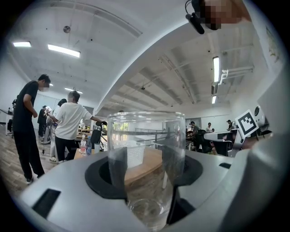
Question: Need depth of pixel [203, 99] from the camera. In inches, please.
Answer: I'd estimate 175.2 inches.

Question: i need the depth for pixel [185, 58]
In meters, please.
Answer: I'd say 1.834 meters.

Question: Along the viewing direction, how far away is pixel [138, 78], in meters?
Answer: Maybe 3.558 meters.

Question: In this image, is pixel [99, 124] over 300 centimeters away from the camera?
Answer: no

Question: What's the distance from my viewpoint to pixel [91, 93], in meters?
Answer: The camera is 4.632 meters from pixel [91, 93].

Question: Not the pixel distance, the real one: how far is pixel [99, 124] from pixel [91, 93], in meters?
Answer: My estimate is 5.094 meters.

